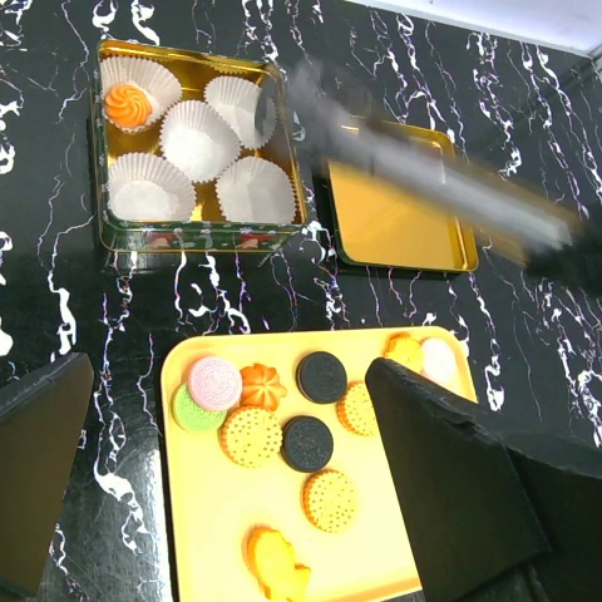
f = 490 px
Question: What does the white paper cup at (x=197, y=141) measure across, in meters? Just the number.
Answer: 0.067

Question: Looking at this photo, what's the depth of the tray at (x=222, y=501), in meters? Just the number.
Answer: 0.375

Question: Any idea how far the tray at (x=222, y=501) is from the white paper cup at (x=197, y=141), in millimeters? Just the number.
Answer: 305

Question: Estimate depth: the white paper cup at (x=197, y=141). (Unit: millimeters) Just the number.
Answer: 437

